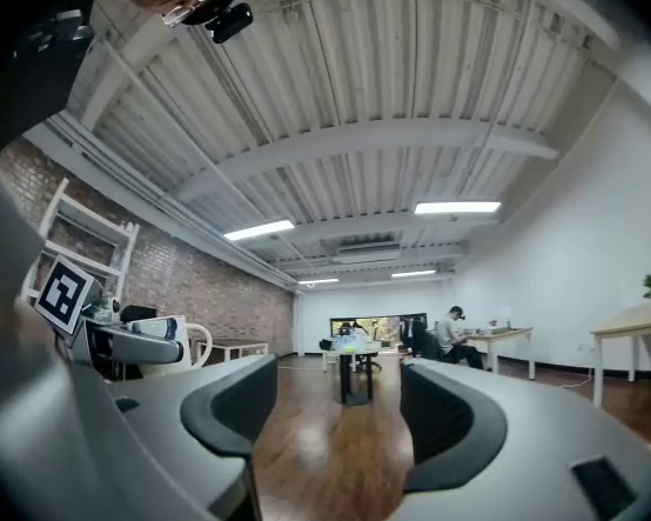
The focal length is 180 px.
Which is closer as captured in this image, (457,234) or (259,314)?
(457,234)

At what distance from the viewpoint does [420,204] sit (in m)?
1.840

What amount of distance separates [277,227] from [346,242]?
202.7 centimetres

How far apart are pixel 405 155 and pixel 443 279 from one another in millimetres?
3961

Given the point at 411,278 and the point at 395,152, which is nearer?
the point at 395,152

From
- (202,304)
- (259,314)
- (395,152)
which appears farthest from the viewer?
(259,314)

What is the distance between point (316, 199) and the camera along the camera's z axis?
2694 mm

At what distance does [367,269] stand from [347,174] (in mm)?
3196

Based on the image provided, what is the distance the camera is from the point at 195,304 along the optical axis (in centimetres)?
267.4

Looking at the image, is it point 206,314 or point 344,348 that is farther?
point 206,314

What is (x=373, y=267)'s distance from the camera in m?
4.878

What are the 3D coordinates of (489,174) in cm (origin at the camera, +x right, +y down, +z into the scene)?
(227.2, -127.2, 182.7)

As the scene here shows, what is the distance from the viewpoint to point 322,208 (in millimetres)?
2909

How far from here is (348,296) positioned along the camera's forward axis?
502.4 cm

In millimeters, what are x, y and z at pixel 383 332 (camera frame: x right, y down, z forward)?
(1645, 2035, 4657)

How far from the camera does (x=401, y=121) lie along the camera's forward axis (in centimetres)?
139.1

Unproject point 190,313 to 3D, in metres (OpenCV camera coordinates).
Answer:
(-2.264, 0.839, 2.542)

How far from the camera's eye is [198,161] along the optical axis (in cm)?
189.5

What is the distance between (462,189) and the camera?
215.3 centimetres

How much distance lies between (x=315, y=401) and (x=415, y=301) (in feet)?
12.221

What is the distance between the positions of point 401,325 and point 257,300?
398.7 centimetres

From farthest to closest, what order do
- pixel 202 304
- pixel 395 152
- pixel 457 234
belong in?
pixel 457 234, pixel 202 304, pixel 395 152

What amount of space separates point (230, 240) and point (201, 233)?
0.534 m
